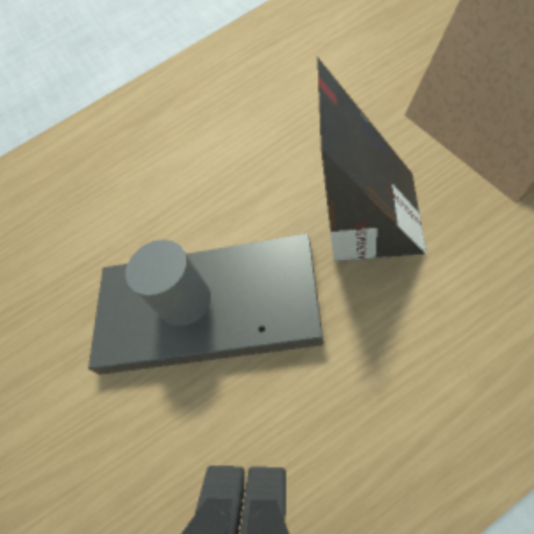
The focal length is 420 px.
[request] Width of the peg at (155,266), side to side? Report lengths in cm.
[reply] 3.2 centimeters
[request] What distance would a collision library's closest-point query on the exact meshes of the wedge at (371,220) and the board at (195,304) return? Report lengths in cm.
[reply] 1.2 centimeters
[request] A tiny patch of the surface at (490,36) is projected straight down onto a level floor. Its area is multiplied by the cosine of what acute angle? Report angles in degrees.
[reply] 62 degrees
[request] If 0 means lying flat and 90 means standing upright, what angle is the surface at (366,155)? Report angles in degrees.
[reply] 59 degrees
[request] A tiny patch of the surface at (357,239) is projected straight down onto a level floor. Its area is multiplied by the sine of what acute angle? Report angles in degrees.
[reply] 0 degrees
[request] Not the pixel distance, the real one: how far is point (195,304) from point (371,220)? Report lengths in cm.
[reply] 10.3 centimeters
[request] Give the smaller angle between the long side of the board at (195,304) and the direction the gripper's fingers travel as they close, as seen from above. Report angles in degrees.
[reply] 6 degrees
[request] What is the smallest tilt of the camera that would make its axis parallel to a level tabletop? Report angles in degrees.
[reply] 57 degrees
